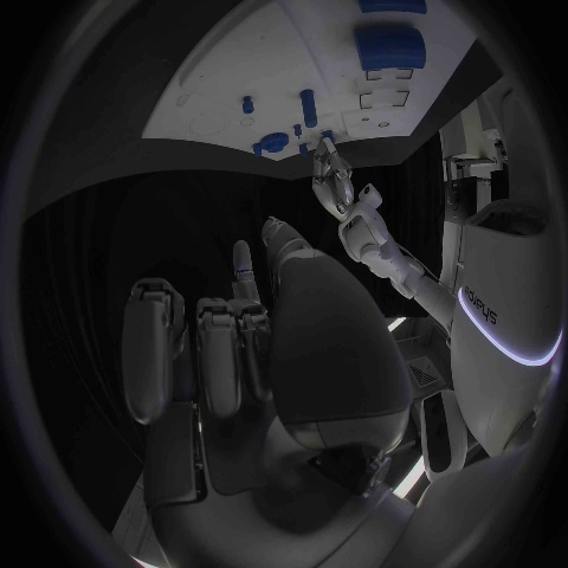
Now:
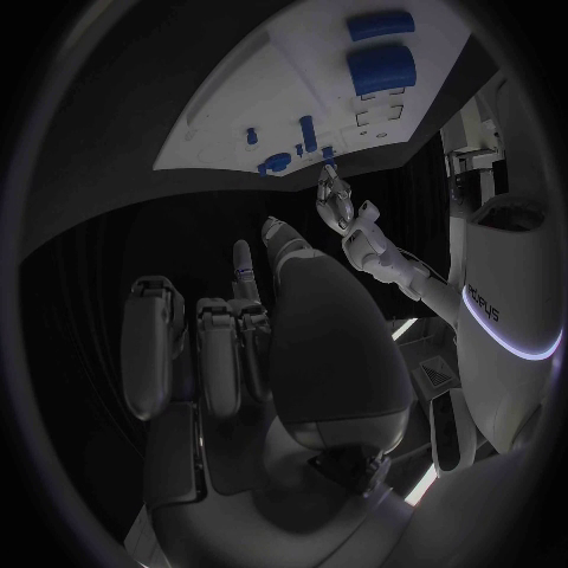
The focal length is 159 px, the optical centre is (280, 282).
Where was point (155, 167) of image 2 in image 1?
[144, 135]
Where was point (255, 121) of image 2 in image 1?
[252, 88]
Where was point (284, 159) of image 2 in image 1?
[281, 139]
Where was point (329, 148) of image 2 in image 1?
[329, 132]
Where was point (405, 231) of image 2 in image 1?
[398, 230]
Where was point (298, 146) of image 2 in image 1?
[297, 126]
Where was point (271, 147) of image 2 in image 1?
[268, 124]
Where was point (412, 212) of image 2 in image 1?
[407, 212]
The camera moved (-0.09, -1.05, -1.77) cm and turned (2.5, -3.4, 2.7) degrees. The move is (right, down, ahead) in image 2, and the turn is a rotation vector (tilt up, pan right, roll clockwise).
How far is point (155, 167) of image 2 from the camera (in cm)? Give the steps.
Match in image 1: (144, 135)
Lens distortion: too large to triangulate
Estimated depth: about 17.5 cm
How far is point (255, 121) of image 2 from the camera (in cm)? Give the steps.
Match in image 1: (252, 88)
Lens distortion: too large to triangulate
Estimated depth: about 15.2 cm
